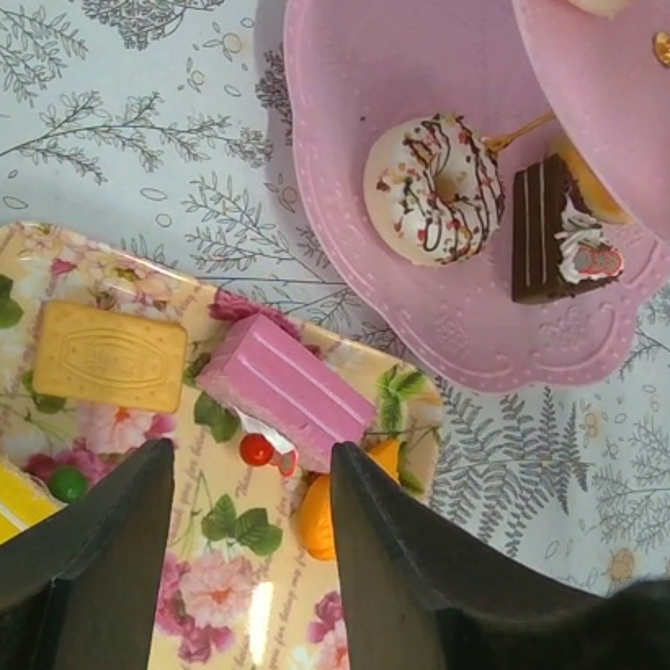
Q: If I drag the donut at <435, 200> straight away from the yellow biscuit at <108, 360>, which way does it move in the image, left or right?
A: right
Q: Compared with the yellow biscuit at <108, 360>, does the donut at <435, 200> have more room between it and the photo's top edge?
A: no
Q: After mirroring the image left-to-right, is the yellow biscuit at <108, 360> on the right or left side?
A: right
